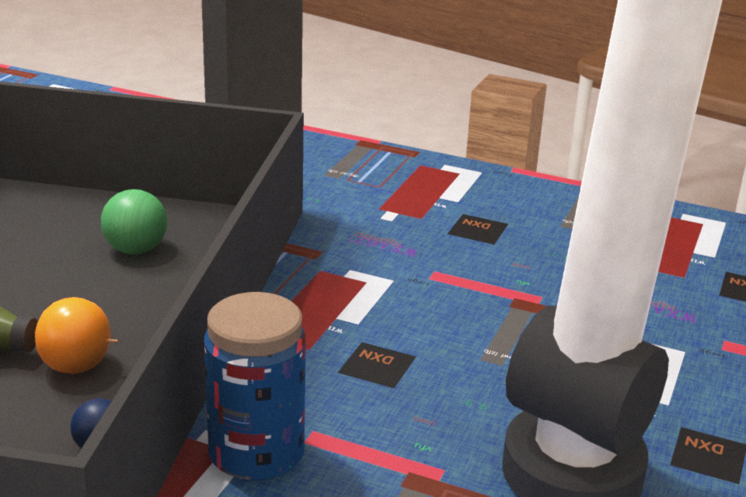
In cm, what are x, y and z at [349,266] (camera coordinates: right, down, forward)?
(-2.4, 1.9, 116.1)

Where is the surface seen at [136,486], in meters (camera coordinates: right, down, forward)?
(-0.167, 0.168, 0.793)

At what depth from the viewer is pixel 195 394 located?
3.006 ft

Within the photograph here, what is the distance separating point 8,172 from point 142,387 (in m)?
0.61

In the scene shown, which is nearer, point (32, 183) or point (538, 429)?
point (538, 429)

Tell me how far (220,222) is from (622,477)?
0.57 metres

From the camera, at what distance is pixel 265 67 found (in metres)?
2.21

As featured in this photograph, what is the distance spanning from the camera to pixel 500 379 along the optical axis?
0.99 m

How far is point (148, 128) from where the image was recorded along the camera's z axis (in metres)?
1.24

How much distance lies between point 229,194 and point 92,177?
161mm

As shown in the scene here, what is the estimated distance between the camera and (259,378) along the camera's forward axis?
31.95 inches

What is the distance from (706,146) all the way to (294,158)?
2.25 meters

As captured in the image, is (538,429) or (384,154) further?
(384,154)

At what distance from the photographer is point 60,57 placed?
3.61 m

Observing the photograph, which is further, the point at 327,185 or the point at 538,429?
the point at 327,185

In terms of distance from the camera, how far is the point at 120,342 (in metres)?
1.02

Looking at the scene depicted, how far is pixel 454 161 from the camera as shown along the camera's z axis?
1.40 m

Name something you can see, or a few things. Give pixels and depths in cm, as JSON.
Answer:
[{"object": "jar", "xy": [255, 385], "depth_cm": 81.4}]
